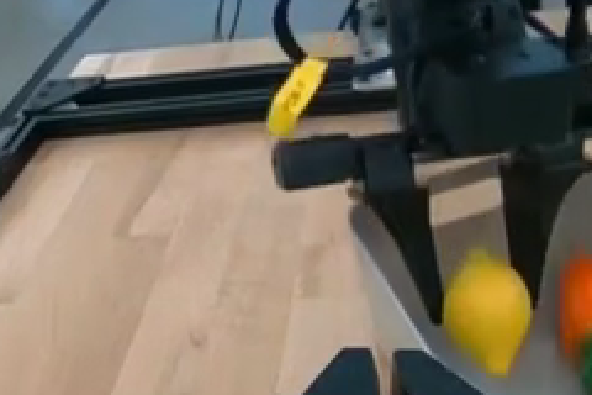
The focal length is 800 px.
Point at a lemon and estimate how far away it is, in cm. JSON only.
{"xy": [487, 317], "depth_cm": 37.2}
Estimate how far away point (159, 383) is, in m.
0.447
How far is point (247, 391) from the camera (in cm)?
43.2
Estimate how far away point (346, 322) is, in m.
0.465
